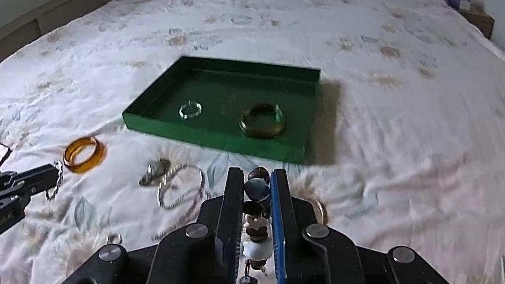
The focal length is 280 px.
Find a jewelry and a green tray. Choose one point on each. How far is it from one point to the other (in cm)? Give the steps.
Jewelry: pixel (279, 123), depth ≈ 43.7 cm
Green tray: pixel (226, 86), depth ≈ 54.6 cm
Gap in the image plane ≈ 11.4 cm
Depth gap = 54.6 - 43.7 = 10.9 cm
Total distance = √(gap in the image plane² + depth gap²) = √(11.4² + 10.9²) = 15.8 cm
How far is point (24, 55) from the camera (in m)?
0.727
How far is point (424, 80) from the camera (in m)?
0.529
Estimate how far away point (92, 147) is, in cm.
41.5
